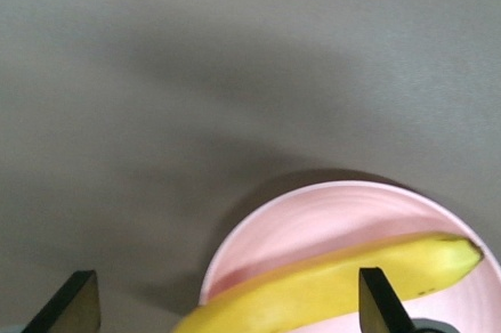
The left/right displacement of the pink plate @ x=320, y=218 relative to the tool tip is 5.3 centimetres to the right.
Only counting the approach direction, the pink plate is forward of the fingertip plane by 12.5 centimetres.
In end-effector coordinates, the vertical delta from the gripper's pointing axis to the banana is 5.5 centimetres down.
The approach-axis offset between the TCP and the banana is 9.2 centimetres.
